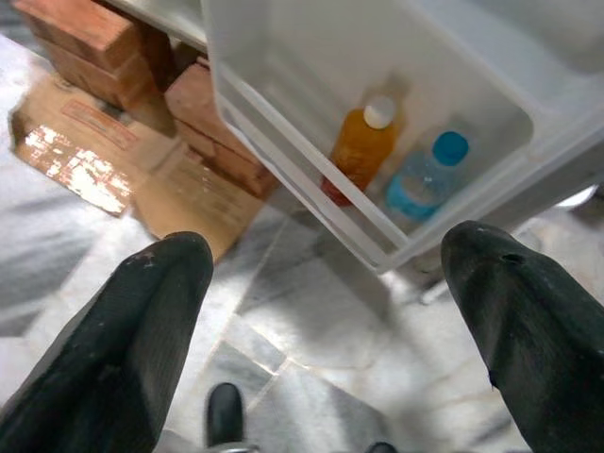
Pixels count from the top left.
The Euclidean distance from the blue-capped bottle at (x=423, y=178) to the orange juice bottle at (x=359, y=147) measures 7.9 cm.
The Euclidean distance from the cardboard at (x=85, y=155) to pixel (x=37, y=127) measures 12.7 cm.
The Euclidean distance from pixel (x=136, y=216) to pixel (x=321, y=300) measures 41.7 cm.
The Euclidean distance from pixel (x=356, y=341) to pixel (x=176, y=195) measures 47.0 cm.
